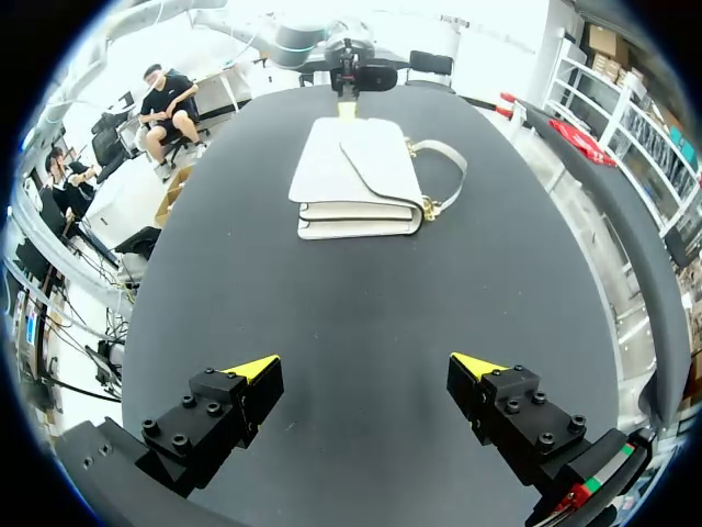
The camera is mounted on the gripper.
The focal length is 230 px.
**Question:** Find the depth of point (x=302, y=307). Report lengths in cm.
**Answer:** 21.2 cm

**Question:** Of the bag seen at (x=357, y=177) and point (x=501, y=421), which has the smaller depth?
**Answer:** point (x=501, y=421)

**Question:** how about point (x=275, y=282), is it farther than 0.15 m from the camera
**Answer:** yes

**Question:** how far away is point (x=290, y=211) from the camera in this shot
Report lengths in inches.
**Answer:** 10.6 in

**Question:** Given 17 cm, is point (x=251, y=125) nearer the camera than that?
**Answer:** no

